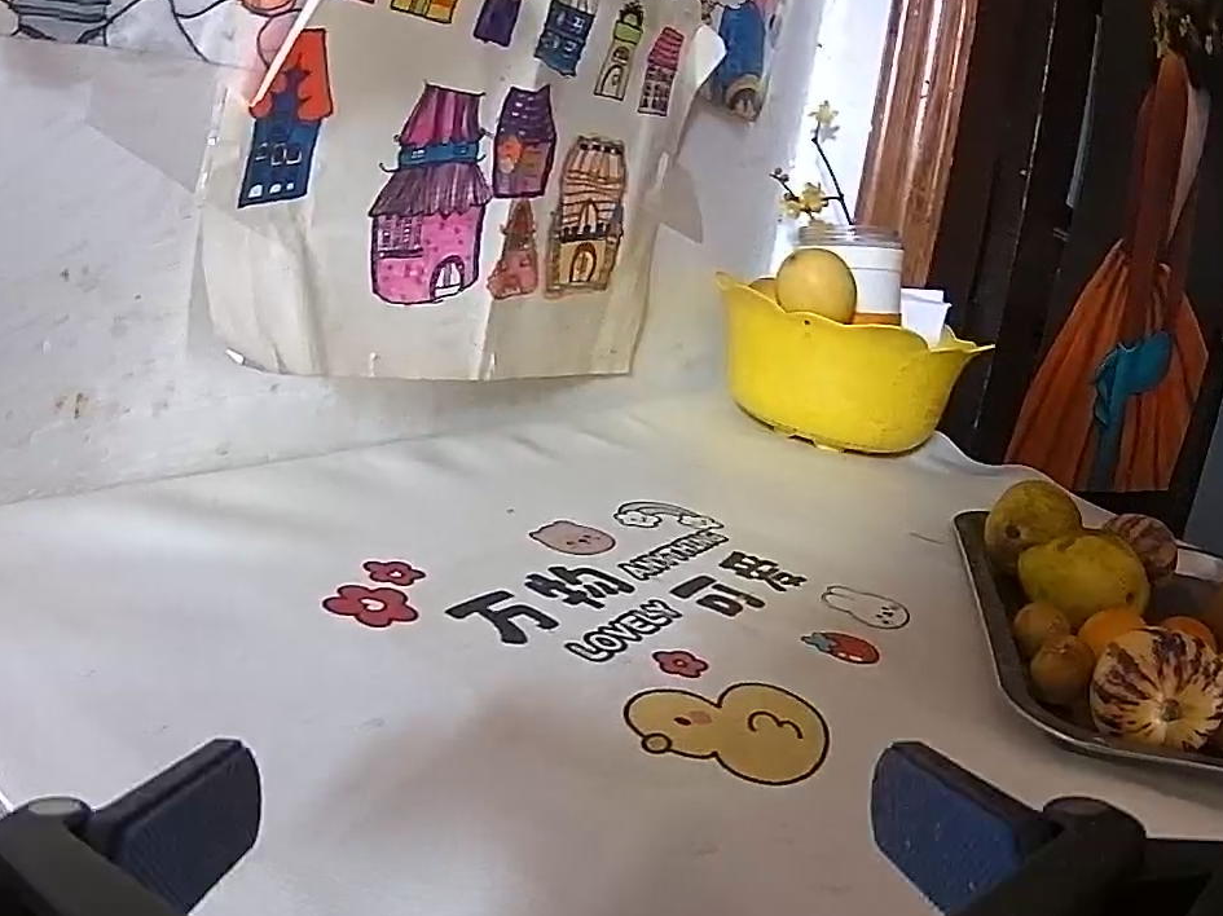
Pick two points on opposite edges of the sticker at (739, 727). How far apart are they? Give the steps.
Physical size: about 6.2 cm
Opposite edges: (634, 697), (826, 752)
Apparent size = sqrt((826 - 634)^2 + (752 - 697)^2) = 200 px
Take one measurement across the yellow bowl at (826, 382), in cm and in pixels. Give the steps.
Physical size: about 16.6 cm
Opposite edges: (727, 343), (945, 405)
Apparent size = sqrt((945 - 727)^2 + (405 - 343)^2) = 227 px
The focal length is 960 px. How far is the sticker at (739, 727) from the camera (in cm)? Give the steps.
Depth = focal length * physical size / apparent size = 960 * 6.2 / 200 = 29.8 cm
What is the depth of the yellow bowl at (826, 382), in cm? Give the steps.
Depth = focal length * physical size / apparent size = 960 * 16.6 / 227 = 70.2 cm
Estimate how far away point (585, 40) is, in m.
0.51
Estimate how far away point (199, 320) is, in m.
0.38
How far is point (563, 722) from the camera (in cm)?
27.2
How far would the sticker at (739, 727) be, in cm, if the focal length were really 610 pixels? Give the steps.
Depth = focal length * physical size / apparent size = 610 * 6.2 / 200 = 18.9 cm
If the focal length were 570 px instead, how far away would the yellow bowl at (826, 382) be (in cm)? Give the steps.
Depth = focal length * physical size / apparent size = 570 * 16.6 / 227 = 41.7 cm
